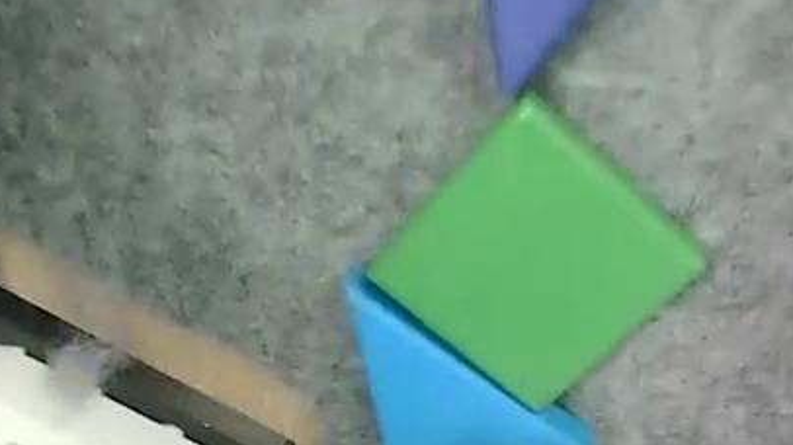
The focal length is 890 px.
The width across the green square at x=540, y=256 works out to 0.035 m.
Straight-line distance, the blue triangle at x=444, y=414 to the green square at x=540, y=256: 0.031 m.
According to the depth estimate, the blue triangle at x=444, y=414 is 0.142 m from the camera.
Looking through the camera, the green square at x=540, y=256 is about 0.127 m away.
